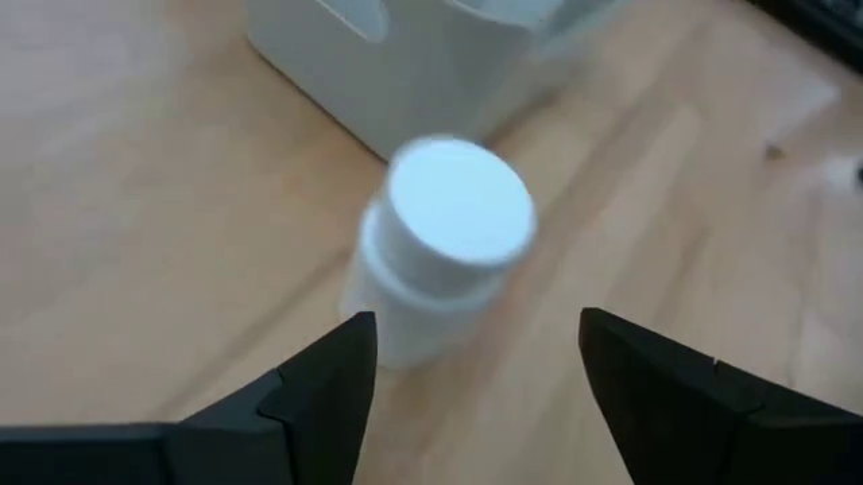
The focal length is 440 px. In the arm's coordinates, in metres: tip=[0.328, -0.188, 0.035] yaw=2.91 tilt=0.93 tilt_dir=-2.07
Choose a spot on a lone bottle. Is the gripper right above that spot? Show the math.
Lone bottle: pixel (445, 243)
Spot straight below the gripper: (455, 339)
Error right in the image ≈ -0.017 m
Error up in the image ≈ 0.006 m
Image right, in the arm's axes = (cos(yaw), sin(yaw)) = (cos(2.91), sin(2.91)) = (-0.973, 0.230)
Image up, in the arm's axes = (-sin(yaw), cos(yaw)) = (-0.230, -0.973)
Move = error right · image right + error up · image up = -0.017 · (-0.973, 0.230) + 0.006 · (-0.230, -0.973) = (0.015, -0.010) m
New position = tip + move = (0.328, -0.188) + (0.015, -0.010) = (0.343, -0.198) m
Length of the move = √(0.015² + (-0.010)²) = 0.018 m
Lined up (within 0.02 m)? 0.018 < 0.02, so yes
